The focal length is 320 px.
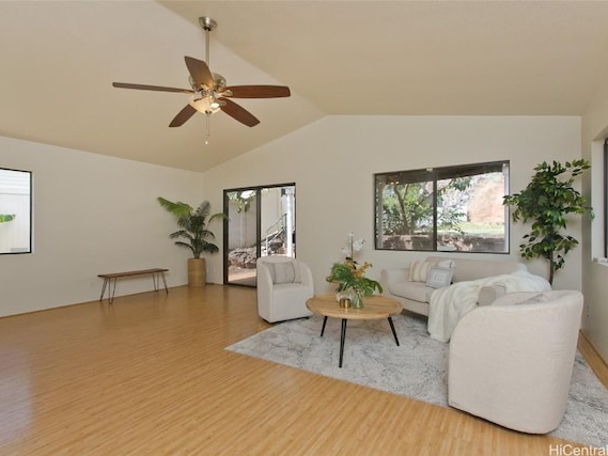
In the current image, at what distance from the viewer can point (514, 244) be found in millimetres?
4535

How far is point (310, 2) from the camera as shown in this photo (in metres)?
2.43

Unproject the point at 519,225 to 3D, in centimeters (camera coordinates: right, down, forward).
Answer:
(301, -3, 451)

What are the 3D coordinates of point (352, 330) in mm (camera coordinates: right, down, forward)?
(592, 1272, 3945)

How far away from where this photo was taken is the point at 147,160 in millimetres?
6365

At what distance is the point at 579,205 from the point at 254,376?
403 cm

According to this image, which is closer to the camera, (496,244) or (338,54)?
(338,54)

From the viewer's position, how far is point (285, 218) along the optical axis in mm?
6655

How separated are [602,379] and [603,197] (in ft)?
6.73

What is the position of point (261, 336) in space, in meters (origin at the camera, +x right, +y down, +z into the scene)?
(-0.51, 1.29, 3.74)

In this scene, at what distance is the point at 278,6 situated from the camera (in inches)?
100.0

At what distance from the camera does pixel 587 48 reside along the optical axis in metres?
2.66

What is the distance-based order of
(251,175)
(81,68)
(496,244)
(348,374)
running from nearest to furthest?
(348,374), (81,68), (496,244), (251,175)

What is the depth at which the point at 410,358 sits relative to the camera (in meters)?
3.16

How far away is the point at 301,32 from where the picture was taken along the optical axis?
289 centimetres

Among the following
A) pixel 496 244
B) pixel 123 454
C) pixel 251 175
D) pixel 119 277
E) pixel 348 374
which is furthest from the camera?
pixel 251 175

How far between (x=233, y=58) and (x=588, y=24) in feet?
10.5

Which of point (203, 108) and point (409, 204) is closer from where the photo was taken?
point (203, 108)

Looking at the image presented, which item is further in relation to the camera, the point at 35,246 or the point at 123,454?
the point at 35,246

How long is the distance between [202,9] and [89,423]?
132 inches

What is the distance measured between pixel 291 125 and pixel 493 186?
3548 millimetres

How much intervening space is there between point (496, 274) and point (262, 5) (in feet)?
13.1

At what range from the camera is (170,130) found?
5.15 metres
